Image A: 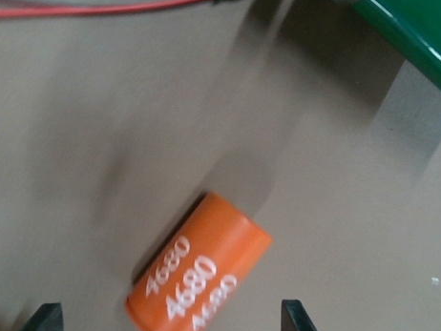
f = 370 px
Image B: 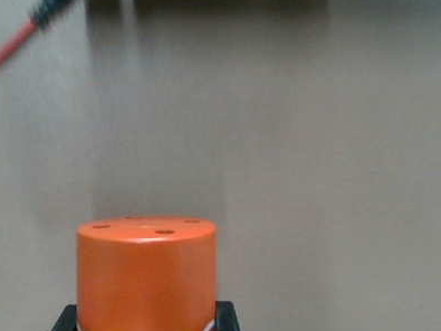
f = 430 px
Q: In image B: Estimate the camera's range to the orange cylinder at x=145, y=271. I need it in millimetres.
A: 115
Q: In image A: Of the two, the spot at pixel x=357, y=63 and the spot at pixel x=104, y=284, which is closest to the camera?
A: spot at pixel x=104, y=284
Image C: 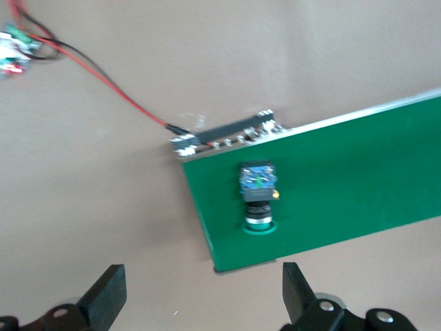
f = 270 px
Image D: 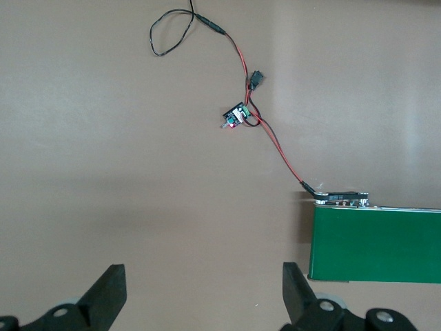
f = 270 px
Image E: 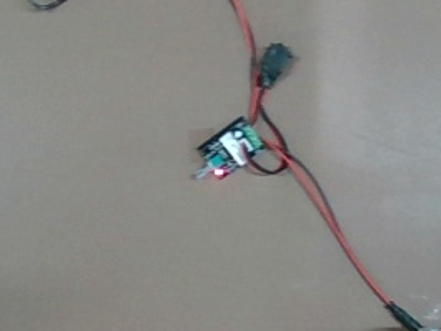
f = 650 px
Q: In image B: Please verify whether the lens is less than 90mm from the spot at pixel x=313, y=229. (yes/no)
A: no
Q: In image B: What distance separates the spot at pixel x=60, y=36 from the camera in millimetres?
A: 191
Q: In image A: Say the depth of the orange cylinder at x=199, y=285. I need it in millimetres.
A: 189
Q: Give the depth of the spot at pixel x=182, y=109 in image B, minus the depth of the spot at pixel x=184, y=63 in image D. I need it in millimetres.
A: -350
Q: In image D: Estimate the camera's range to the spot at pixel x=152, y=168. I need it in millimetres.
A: 575
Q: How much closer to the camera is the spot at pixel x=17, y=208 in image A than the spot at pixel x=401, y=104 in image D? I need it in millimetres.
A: 390
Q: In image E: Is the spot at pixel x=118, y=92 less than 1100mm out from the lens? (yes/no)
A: yes
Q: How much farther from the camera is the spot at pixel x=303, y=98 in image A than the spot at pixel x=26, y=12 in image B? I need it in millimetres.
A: 47
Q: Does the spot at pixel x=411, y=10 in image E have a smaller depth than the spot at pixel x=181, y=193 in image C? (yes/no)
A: no
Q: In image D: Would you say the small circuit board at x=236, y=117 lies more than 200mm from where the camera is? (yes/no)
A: yes
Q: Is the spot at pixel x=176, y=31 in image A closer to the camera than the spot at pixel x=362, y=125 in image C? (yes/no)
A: yes
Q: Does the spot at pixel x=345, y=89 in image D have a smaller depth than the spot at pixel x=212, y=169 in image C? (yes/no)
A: no
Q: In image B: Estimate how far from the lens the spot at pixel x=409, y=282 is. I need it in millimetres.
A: 230
